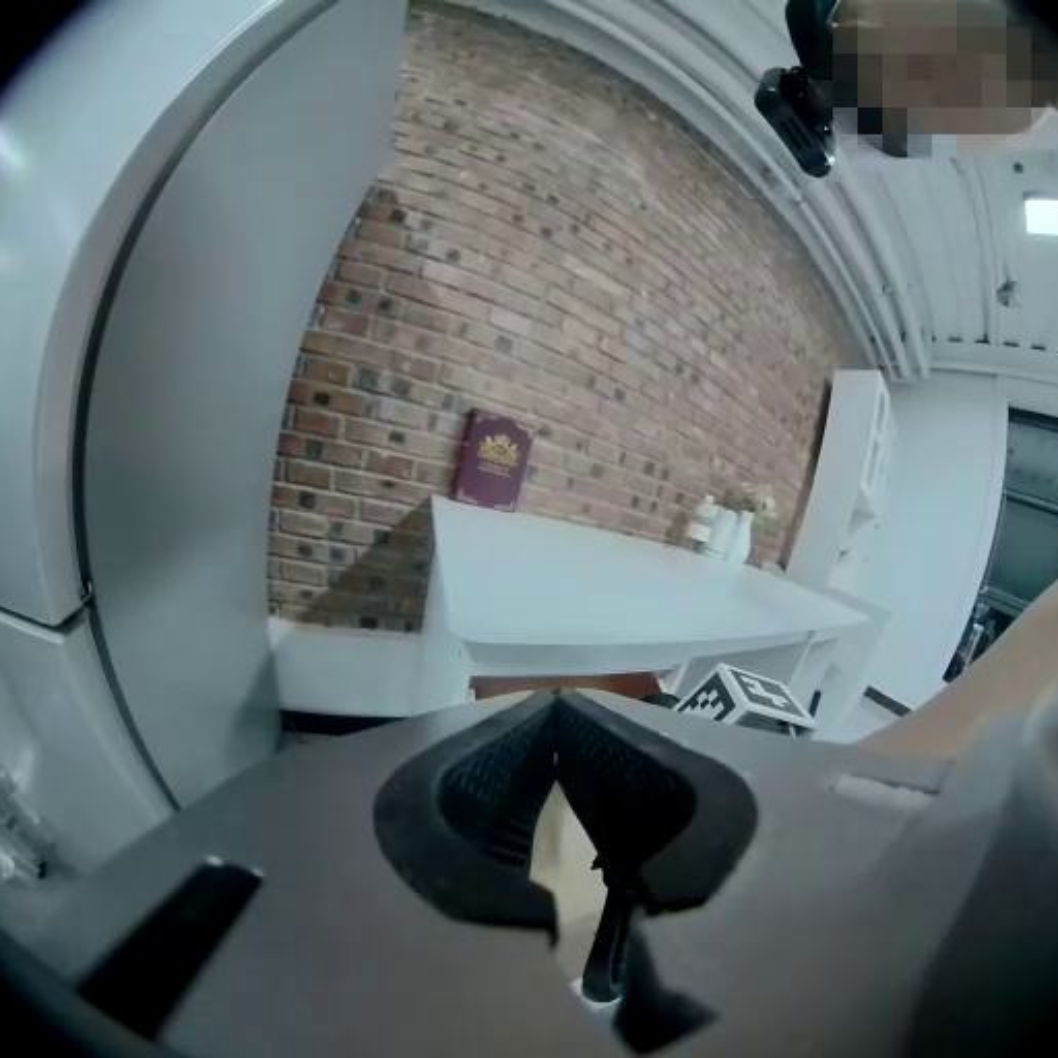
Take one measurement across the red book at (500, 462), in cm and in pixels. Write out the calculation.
True size ≈ 15.2 cm
Edges: (462, 454), (525, 468)
Size in pixels = sqrt((525 - 462)^2 + (468 - 454)^2) = 65 px
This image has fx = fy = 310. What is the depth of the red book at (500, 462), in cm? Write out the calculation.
Depth = focal length * true size / size in pixels = 310 * 15.2 / 65 = 72.5 cm
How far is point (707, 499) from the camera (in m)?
1.02
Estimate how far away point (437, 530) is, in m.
0.44
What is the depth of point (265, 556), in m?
0.56
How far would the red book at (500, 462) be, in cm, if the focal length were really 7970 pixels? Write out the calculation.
Depth = focal length * true size / size in pixels = 7970 * 15.2 / 65 = 1863.8 cm
